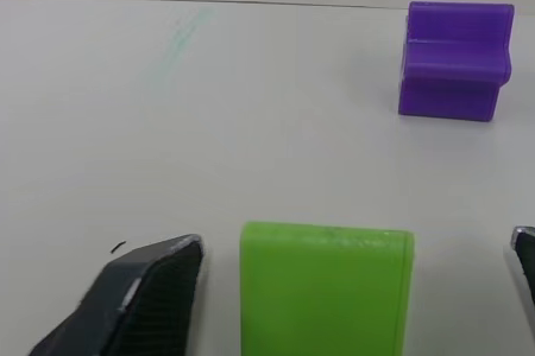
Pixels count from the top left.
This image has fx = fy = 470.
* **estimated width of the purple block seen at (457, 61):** 3.1cm.
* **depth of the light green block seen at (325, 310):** 8.2cm.
